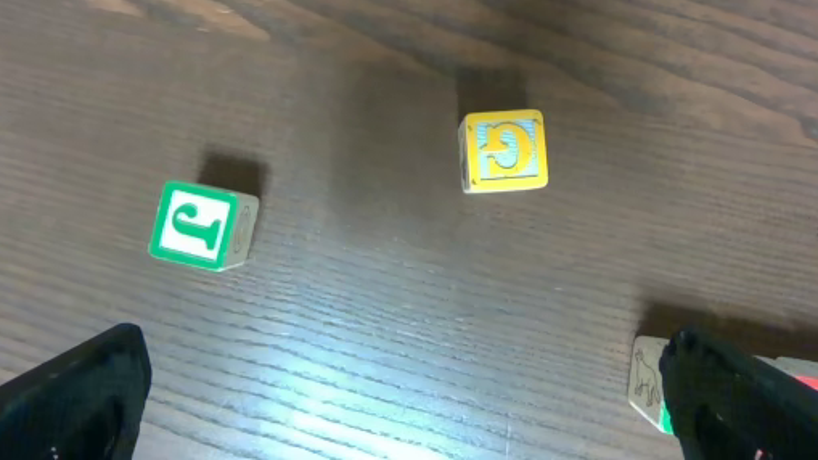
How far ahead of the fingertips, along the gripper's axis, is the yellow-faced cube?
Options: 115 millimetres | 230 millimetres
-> 115 millimetres
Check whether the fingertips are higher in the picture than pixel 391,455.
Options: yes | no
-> yes
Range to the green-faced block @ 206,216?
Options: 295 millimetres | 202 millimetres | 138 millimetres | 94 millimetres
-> 202 millimetres
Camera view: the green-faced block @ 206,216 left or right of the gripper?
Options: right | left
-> left
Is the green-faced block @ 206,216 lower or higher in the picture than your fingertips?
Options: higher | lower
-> higher
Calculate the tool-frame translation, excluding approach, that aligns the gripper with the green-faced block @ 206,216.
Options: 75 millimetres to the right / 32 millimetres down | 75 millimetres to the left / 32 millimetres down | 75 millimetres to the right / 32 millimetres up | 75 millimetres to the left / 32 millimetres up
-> 75 millimetres to the left / 32 millimetres down
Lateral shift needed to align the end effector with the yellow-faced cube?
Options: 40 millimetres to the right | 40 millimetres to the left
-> 40 millimetres to the right
